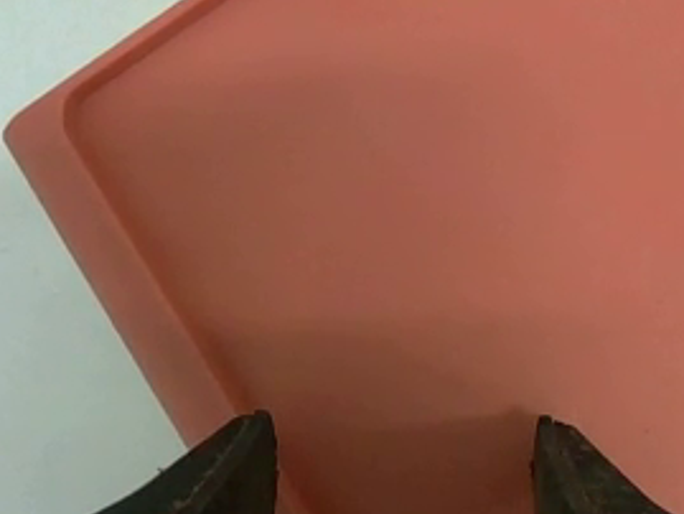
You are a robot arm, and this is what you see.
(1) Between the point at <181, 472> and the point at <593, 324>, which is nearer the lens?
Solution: The point at <181, 472>.
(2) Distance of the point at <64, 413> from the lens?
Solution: 32.4 cm.
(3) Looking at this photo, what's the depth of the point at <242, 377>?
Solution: 16.1 cm.
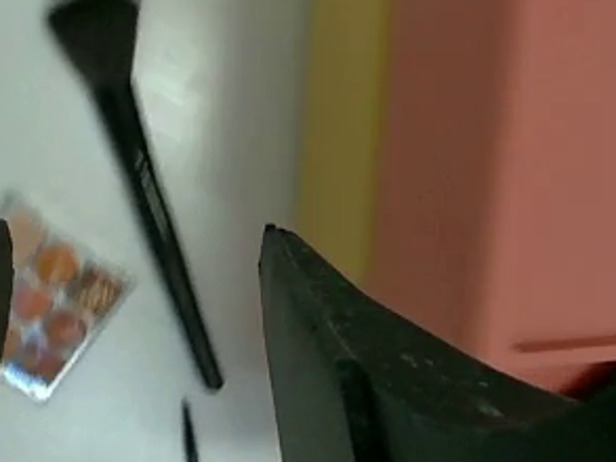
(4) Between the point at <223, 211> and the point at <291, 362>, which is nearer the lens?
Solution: The point at <291, 362>.
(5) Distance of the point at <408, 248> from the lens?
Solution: 28.5 cm.
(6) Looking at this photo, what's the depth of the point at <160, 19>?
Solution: 33.7 cm.
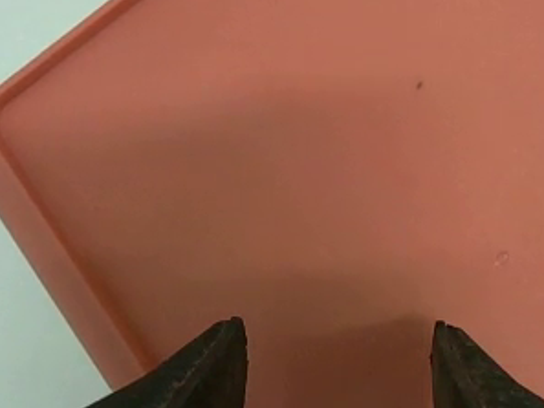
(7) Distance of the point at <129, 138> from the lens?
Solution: 17.5 cm.
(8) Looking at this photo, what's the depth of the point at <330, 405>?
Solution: 16.1 cm.
